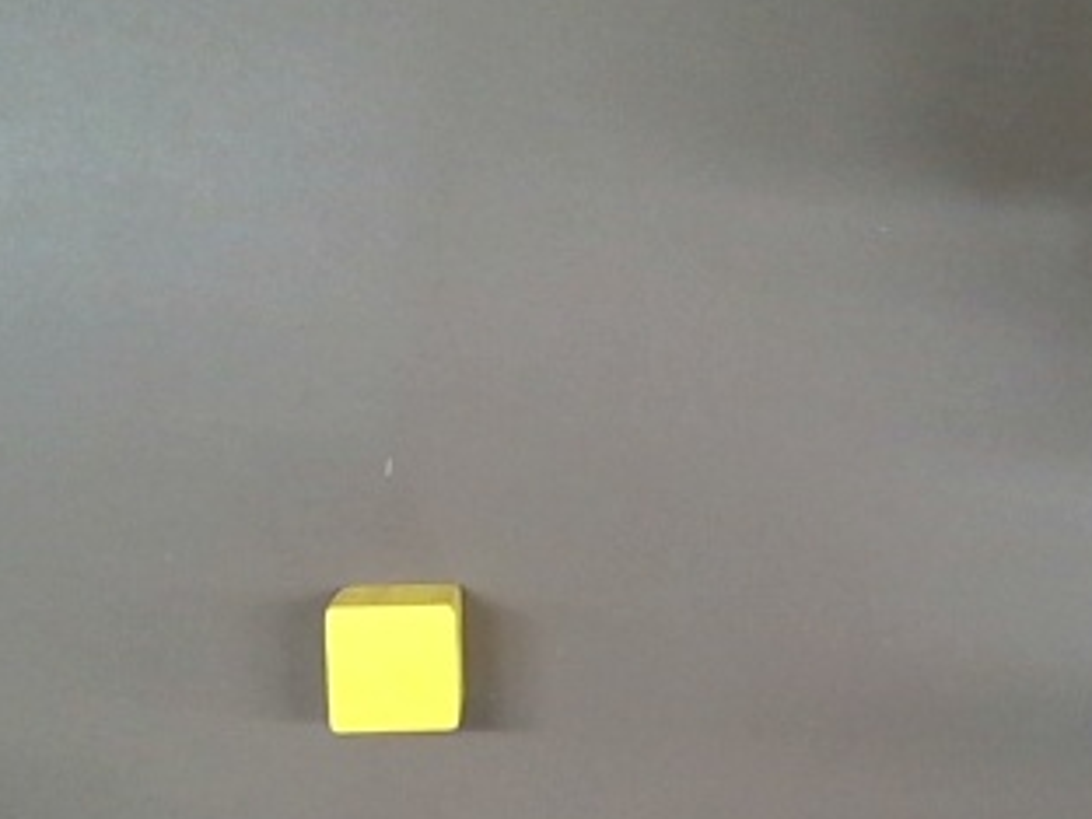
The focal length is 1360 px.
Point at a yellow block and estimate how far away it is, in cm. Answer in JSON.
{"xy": [393, 638], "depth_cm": 51.3}
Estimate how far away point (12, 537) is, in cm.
55.5
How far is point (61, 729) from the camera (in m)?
0.571
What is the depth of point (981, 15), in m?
0.523
